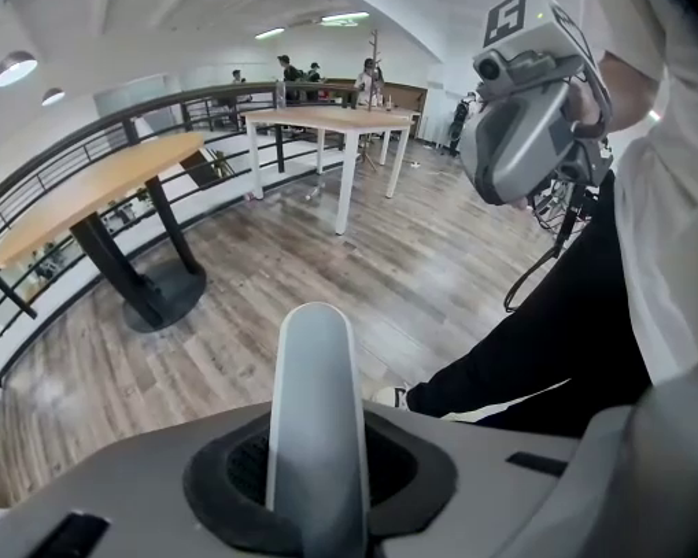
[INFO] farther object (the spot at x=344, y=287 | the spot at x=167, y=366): The spot at x=344, y=287
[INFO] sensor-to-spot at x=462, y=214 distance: 2107 mm
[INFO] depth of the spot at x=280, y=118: 1131 mm
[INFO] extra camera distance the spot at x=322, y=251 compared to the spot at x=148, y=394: 793 mm
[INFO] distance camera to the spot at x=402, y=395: 752 mm
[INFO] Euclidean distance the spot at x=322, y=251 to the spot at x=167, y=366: 1098 mm
